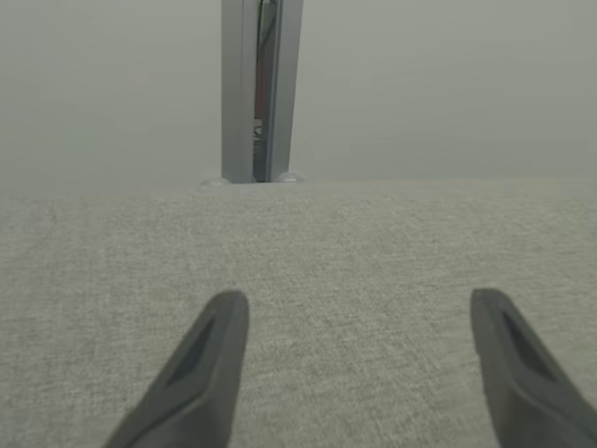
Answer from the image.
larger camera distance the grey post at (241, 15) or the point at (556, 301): The grey post at (241, 15)
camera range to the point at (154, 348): 15.6 centimeters
